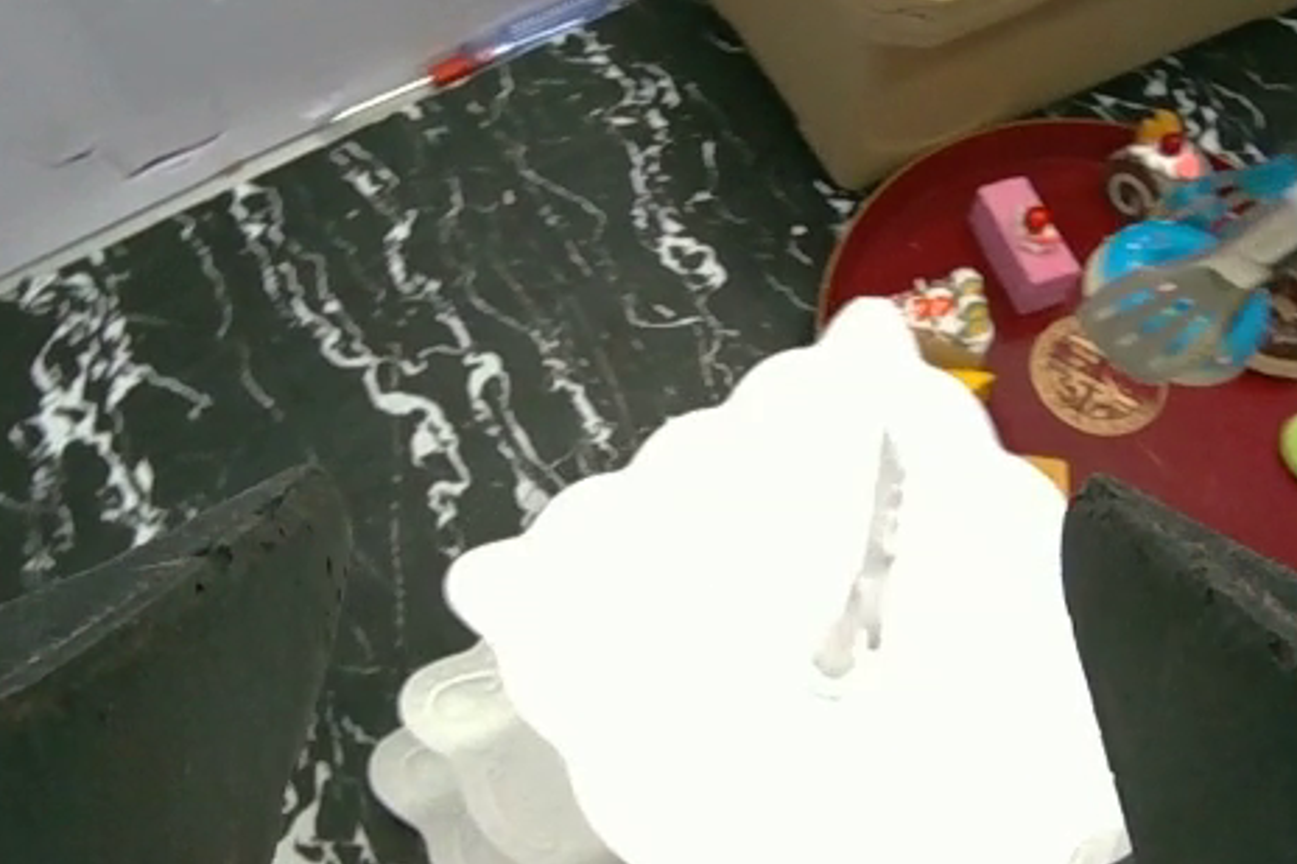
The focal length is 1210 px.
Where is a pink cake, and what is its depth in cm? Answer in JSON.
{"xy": [1032, 264], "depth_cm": 62.7}
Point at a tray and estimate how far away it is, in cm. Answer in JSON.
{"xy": [1180, 443], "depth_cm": 61.8}
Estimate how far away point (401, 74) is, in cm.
72.0
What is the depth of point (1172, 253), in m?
0.39
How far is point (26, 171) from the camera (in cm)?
63.6
